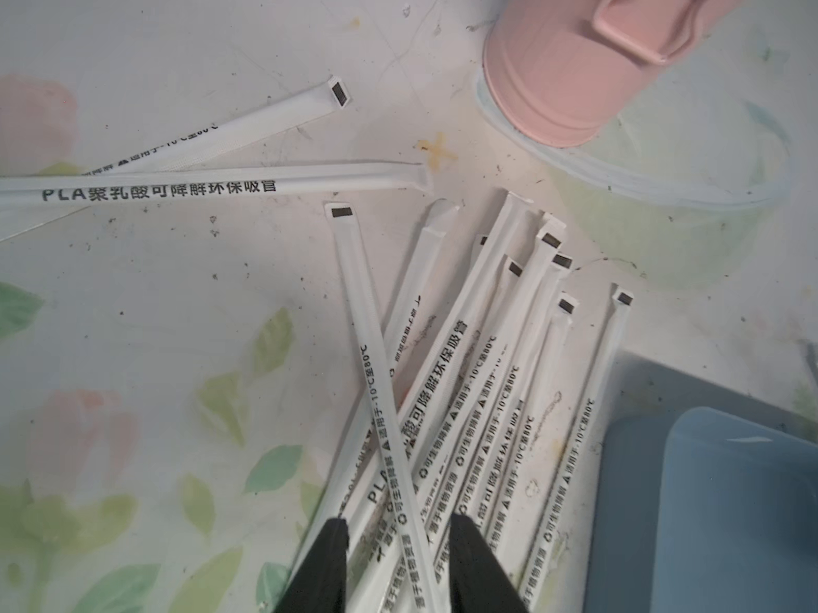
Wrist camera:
For pointing at the storage box at column 746, row 530, the required shift in the wrist image is down.
To grasp the storage box at column 746, row 530, the jaws have to slide right.
Compared with the fingertips, the straws at column 373, row 378 sits off to the side by 12 millimetres to the left.
